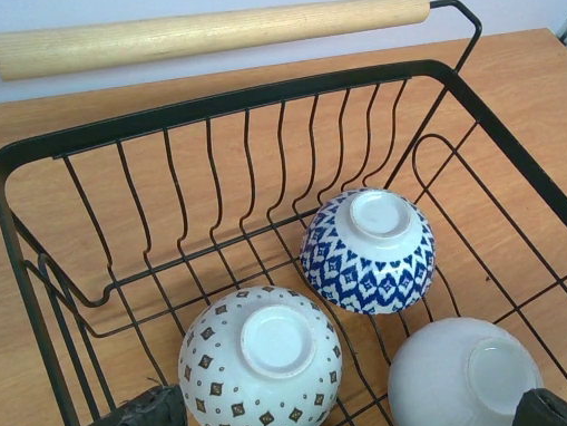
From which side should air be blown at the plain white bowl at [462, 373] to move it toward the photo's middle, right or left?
right
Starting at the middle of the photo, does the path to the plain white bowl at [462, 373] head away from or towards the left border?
away from
